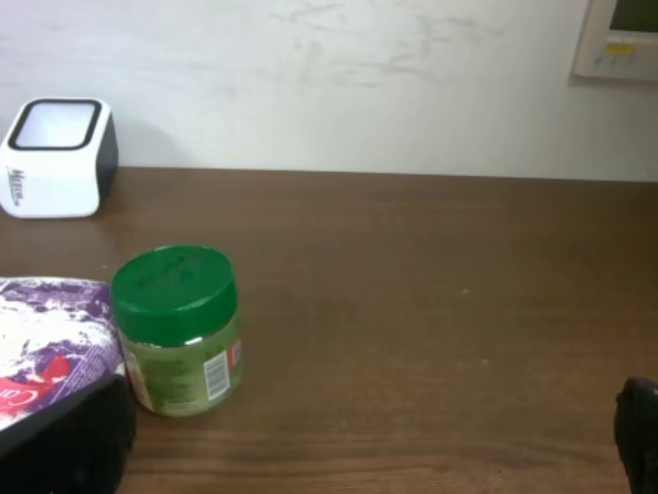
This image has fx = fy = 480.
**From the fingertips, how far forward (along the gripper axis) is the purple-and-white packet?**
0.129 m

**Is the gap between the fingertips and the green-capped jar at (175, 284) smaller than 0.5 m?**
yes

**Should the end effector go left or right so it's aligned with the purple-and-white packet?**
left

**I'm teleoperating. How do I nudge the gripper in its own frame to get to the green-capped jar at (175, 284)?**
left 0.109 m; down 0.069 m; forward 0.155 m

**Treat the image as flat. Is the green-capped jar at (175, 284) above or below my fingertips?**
above

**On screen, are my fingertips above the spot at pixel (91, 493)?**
yes

